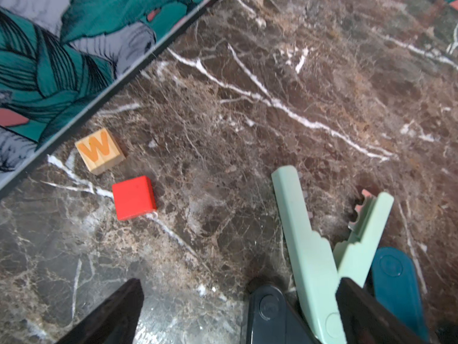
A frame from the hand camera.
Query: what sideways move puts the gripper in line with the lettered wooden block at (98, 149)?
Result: Left 0.127 metres.
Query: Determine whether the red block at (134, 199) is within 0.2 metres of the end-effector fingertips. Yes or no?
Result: Yes.
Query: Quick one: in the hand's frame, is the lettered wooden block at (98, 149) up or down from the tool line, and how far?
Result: Up 0.024 metres.
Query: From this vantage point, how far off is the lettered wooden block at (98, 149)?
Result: About 0.184 metres.
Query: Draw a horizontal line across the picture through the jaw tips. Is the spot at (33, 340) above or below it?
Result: Below.
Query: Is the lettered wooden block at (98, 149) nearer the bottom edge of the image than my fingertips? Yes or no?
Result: No.
